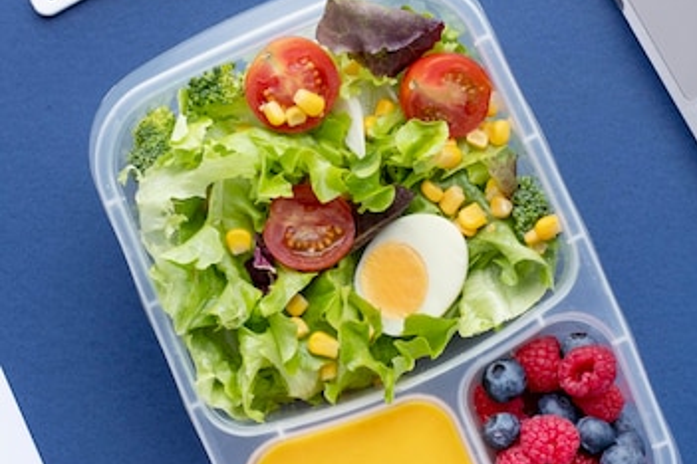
### Camera-to-boiled egg half at (414, 268) range?
29.1 inches

### Could you tell me the width of the boiled egg half at (414, 268)?
1.4 inches

### How far off is the salad at (336, 209) from whoever took this picture?
28.7 inches

